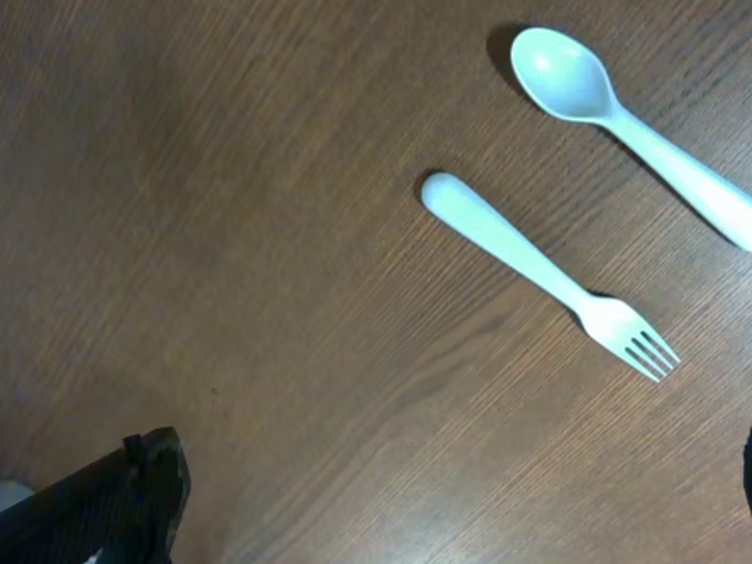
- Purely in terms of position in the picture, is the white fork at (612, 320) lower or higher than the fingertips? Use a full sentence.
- The white fork at (612, 320) is higher in the picture.
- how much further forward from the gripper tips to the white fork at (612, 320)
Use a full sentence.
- For the fingertips to be even with the white fork at (612, 320), the arm must advance 18.0 cm.
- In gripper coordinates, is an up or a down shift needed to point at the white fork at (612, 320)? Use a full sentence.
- For pointing at the white fork at (612, 320), the required vertical shift in the tool frame is down.
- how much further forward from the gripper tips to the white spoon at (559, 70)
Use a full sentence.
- For the fingertips to be even with the white spoon at (559, 70), the arm must advance 19.9 cm.
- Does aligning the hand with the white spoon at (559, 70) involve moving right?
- Yes
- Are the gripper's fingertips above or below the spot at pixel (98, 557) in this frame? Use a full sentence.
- The gripper's fingertips appear above the spot at pixel (98, 557) in the frame.
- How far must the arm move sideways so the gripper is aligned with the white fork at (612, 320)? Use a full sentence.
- With respect to the gripper tips, the lateral displacement of the white fork at (612, 320) is 8.5 cm right.
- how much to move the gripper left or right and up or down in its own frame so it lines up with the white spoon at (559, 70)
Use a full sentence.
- To line the gripper up with the white spoon at (559, 70) in its own frame, it should move 5.0 cm right and 4.4 cm up.
